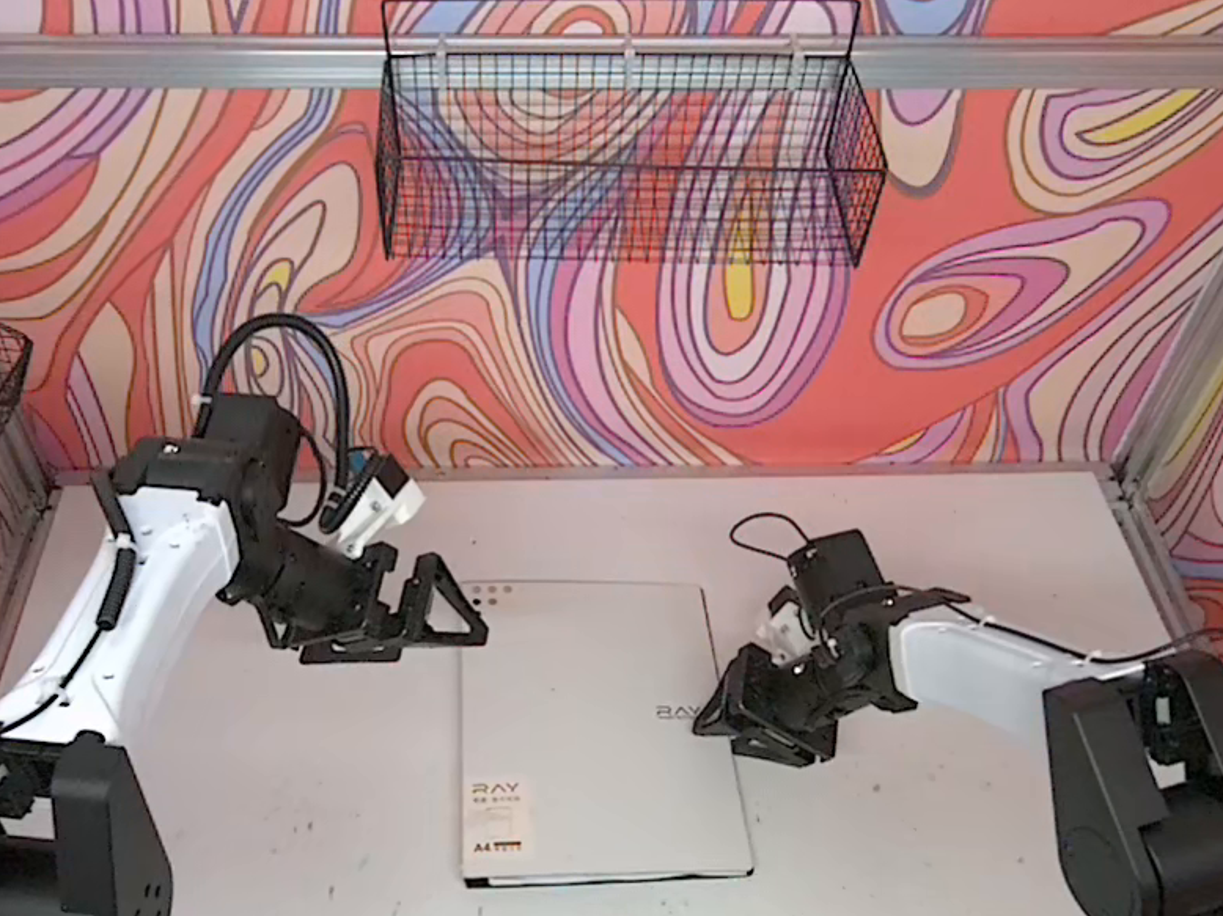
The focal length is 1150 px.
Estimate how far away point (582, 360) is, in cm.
117.9
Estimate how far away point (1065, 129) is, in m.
1.001
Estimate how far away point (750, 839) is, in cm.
95.5
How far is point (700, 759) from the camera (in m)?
1.012
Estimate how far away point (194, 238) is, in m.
1.065
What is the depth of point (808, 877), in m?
0.944
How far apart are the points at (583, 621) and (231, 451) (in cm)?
50.2
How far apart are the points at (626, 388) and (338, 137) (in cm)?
38.6
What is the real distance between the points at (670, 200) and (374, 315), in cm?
30.4
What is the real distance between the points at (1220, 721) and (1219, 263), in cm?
70.2
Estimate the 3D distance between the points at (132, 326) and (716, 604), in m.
0.634
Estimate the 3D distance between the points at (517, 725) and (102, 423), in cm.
56.4
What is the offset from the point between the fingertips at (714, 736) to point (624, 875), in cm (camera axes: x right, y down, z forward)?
-8.5, 10.2, -8.3
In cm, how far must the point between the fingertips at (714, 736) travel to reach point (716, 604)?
16.2
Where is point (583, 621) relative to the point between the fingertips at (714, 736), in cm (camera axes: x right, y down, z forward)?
-11.1, -9.9, 8.6
